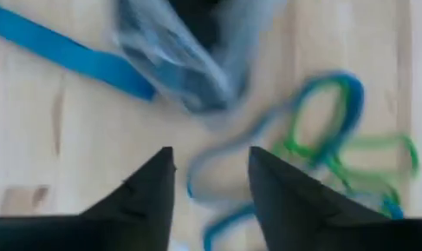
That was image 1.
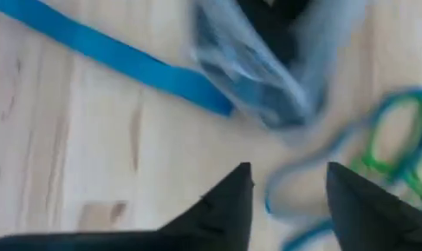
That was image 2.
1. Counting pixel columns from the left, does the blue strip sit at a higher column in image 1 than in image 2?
no
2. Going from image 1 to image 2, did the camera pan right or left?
left
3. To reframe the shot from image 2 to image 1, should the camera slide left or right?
right
